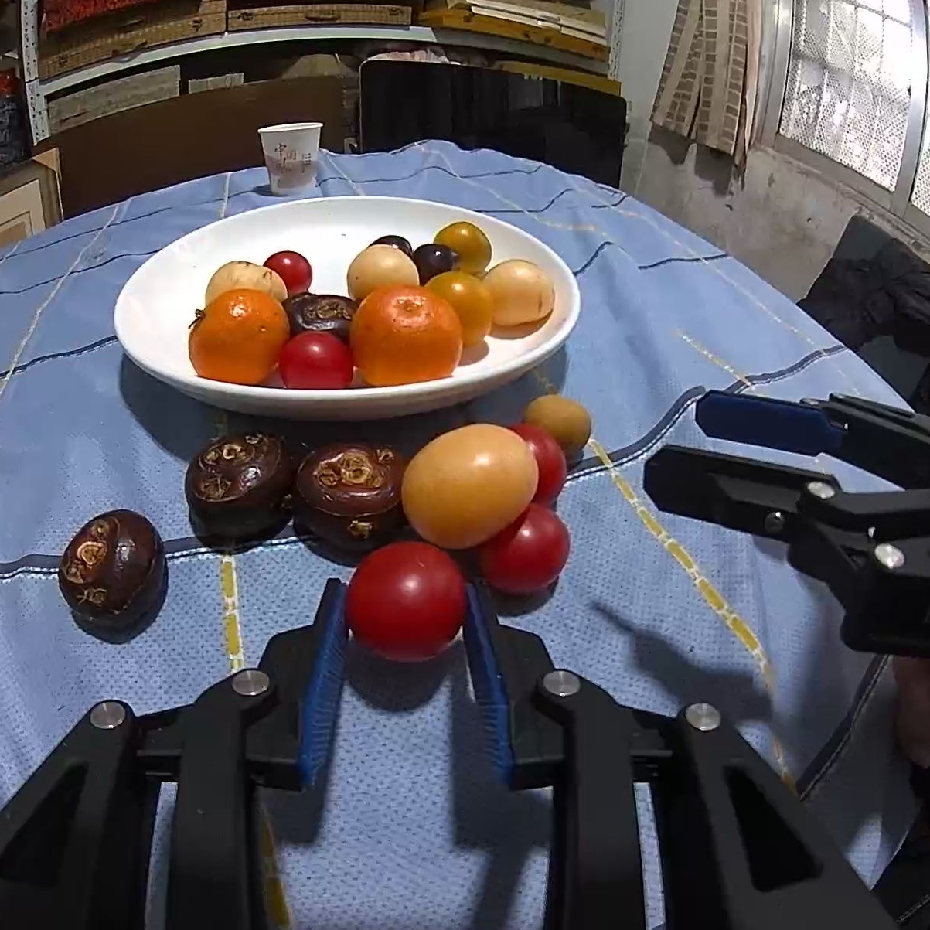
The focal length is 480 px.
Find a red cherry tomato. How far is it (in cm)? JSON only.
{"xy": [314, 359], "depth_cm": 18.2}
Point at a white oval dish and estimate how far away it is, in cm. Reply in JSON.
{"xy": [159, 301], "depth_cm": 23.6}
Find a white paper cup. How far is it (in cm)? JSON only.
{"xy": [292, 147], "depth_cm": 41.8}
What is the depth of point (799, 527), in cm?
7.9
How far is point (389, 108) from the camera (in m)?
1.03
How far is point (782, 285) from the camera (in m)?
1.04
